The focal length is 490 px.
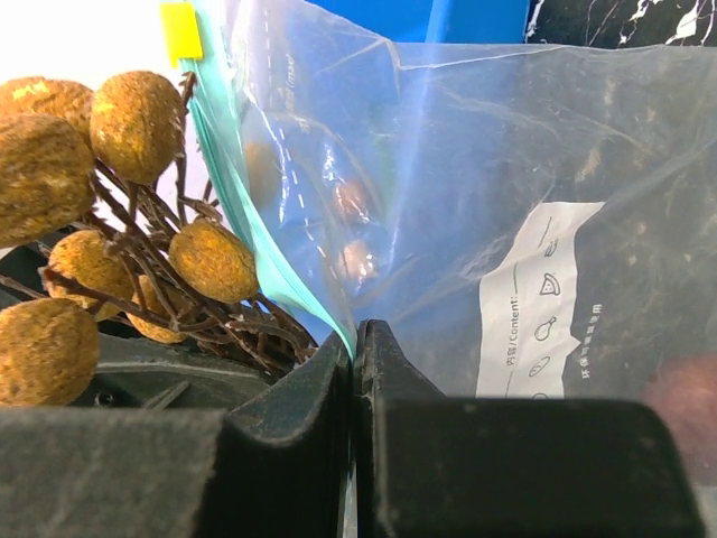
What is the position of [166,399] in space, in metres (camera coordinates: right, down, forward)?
(-0.069, 0.047, 0.177)

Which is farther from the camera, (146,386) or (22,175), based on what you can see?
(146,386)

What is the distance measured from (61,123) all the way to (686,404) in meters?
0.32

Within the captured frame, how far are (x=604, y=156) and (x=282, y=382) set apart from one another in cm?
31.2

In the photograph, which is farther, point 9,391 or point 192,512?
point 9,391

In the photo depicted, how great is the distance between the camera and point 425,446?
1.33 inches

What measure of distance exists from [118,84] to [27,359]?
2.18 inches

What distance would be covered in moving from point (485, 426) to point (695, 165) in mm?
354

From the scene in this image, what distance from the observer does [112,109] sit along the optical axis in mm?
96

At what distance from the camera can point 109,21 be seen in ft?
1.79

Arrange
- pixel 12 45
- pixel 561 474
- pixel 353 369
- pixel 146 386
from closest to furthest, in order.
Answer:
1. pixel 561 474
2. pixel 353 369
3. pixel 146 386
4. pixel 12 45

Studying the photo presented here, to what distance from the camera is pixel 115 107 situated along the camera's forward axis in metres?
0.10

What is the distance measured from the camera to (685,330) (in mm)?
282

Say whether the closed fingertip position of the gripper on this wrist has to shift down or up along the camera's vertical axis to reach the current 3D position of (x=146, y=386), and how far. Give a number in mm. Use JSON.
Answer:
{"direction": "down", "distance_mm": 24}

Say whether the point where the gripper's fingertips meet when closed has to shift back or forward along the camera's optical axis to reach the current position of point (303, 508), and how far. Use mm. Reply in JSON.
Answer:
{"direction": "back", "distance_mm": 89}

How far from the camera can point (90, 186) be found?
9.6cm

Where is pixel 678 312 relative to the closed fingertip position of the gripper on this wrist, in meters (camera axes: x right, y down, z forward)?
(0.197, 0.008, 0.136)

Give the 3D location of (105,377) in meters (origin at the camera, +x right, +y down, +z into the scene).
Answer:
(-0.095, 0.041, 0.187)

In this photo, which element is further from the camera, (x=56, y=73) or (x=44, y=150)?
(x=56, y=73)

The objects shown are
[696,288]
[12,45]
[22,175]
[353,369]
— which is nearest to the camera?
[22,175]

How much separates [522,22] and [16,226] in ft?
1.48

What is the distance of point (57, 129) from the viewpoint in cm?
9.2

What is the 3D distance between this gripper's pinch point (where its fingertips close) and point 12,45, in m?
0.56

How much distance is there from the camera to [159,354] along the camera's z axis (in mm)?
167

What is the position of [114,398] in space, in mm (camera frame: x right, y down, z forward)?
(-94, 50, 192)

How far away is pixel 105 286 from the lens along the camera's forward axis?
0.407 feet
